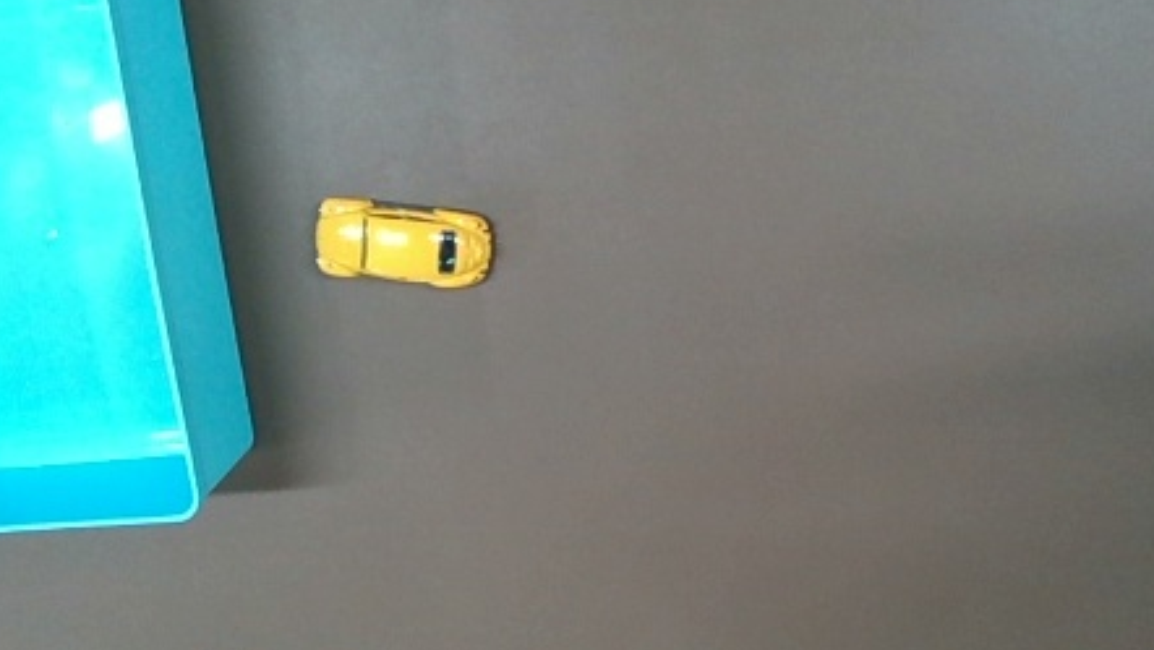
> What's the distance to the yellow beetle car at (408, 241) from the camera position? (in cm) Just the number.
60
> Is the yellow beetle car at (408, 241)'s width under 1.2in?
No.
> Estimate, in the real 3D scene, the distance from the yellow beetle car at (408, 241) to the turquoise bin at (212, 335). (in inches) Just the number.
5
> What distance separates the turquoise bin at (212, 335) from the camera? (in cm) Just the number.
59
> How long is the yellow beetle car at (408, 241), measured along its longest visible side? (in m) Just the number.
0.11
